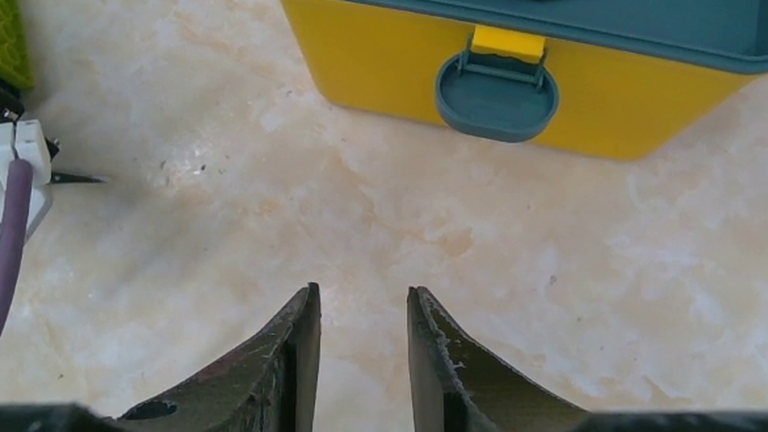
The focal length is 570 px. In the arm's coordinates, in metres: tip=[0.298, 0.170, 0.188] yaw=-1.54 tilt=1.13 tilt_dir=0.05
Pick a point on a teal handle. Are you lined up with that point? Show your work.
Teal handle: at (495, 91)
Where the gripper would land if lowered vertically: (378, 336)
Offset right in the picture ≈ 0.050 m
Offset up in the picture ≈ 0.091 m
Picture right, in the arm's axes = (cos(yaw), sin(yaw)) = (cos(-1.54), sin(-1.54)) = (0.031, -1.000)
Picture up, in the arm's axes = (-sin(yaw), cos(yaw)) = (1.000, 0.031)
Move = offset right * picture right + offset up * picture up = 0.050 * (0.031, -1.000) + 0.091 * (1.000, 0.031) = (0.093, -0.047) m
New position = tip + move = (0.298, 0.170) + (0.093, -0.047) = (0.391, 0.123) m
Distance to move = sqrt(0.093^2 + (-0.047)^2) = 0.104 m
Lined up (within 0.02 m)? 0.104 >= 0.02, so no
